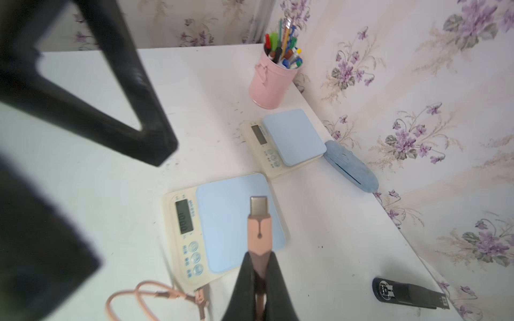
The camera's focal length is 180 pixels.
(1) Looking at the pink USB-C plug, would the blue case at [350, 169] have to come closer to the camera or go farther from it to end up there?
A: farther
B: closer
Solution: B
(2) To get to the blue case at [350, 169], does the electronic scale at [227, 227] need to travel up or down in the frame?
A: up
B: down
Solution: A
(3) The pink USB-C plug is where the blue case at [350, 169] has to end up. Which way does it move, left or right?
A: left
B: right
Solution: A
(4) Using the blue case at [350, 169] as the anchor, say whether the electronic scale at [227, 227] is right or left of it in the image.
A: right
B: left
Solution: B
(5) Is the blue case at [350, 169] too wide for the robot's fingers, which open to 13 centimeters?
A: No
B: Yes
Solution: A
